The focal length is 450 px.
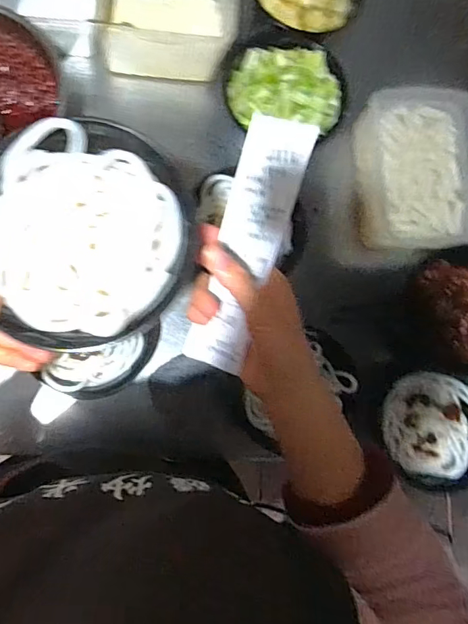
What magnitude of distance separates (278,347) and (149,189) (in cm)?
16.0

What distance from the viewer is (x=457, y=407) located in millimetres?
687

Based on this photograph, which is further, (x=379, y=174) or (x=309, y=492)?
(x=379, y=174)

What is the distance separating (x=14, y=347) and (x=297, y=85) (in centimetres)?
51.2

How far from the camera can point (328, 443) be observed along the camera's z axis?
1.213 ft

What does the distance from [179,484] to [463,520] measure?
2.111 ft

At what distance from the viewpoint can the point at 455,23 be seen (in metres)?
0.84

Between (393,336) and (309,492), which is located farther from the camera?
(393,336)

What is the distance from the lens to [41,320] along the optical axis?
0.31 m

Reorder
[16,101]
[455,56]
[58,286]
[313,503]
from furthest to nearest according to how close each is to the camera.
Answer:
[455,56] > [16,101] > [313,503] > [58,286]

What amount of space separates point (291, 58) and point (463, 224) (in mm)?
344

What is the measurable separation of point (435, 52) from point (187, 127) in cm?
51.7

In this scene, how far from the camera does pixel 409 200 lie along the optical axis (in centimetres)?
70.4

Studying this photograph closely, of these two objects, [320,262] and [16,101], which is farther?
[320,262]

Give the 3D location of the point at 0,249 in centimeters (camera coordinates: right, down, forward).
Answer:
(-17.6, -4.7, 31.8)

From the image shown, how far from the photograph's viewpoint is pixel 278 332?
0.37 meters

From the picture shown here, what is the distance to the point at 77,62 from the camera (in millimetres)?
662

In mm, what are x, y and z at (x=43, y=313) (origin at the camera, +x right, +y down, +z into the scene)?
(-141, 1, 316)

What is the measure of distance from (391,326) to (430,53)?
573 mm

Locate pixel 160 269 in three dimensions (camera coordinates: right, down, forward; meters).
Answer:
(-0.059, -0.033, 0.347)

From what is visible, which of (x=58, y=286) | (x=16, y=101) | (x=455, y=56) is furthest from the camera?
(x=455, y=56)

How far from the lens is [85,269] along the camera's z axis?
327mm

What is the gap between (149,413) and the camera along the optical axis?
0.63 m
